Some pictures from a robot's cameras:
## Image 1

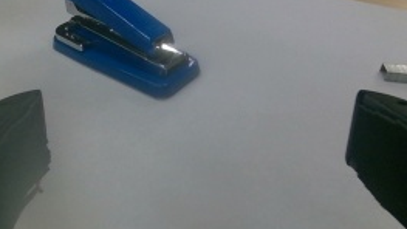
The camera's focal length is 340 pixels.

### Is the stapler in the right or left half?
Left

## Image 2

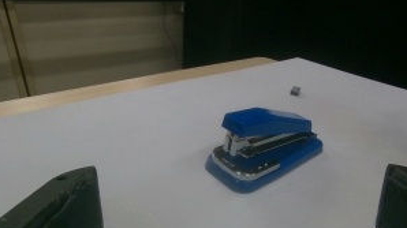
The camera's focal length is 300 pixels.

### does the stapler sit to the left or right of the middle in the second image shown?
Right

